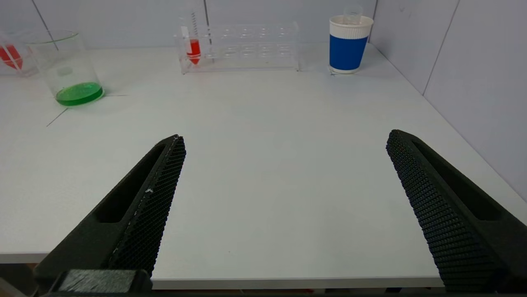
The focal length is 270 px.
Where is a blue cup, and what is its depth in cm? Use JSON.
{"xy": [348, 35], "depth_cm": 46.7}
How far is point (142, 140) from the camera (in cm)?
36.9
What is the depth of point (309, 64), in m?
0.56
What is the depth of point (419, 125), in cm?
37.9
